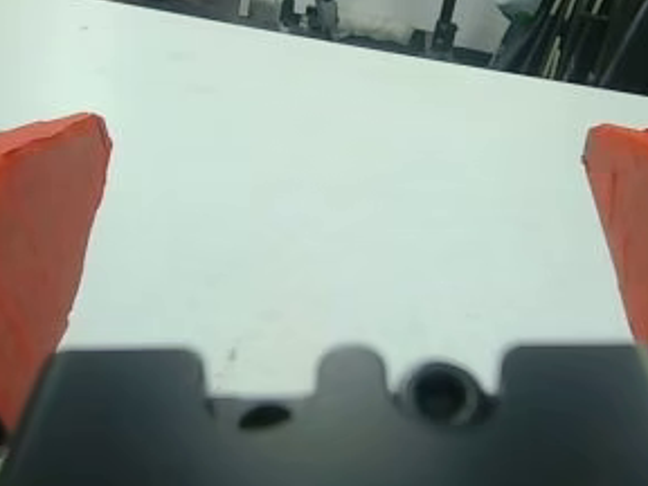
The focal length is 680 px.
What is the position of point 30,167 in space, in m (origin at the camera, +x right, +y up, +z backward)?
(-0.044, 0.012, -0.103)

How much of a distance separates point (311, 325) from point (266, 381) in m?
0.037

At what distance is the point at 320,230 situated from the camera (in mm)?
320

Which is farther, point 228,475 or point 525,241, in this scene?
point 525,241

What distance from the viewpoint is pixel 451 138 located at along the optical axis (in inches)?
18.13

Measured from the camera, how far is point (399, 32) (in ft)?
10.269

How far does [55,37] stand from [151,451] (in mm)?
509

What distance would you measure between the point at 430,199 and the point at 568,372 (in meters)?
0.316

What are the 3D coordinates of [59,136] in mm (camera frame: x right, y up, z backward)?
(-44, 18, -113)

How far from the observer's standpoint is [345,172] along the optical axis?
1.258 feet

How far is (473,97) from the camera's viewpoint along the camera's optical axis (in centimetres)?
55.3

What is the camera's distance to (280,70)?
0.531m

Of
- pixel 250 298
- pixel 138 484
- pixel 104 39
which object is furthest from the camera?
pixel 104 39

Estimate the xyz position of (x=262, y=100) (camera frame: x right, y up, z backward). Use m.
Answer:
(-0.042, 0.098, -0.461)

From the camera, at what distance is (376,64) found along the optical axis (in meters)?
0.597

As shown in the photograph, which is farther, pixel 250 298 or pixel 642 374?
pixel 250 298

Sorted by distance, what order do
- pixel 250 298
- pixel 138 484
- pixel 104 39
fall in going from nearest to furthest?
pixel 138 484 < pixel 250 298 < pixel 104 39

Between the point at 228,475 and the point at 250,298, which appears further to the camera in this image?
the point at 250,298

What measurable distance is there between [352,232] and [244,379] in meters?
0.115

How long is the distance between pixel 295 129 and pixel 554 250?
0.580 feet

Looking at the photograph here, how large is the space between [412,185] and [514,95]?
25.0 centimetres

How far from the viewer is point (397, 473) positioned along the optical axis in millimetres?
52

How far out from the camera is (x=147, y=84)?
0.452m
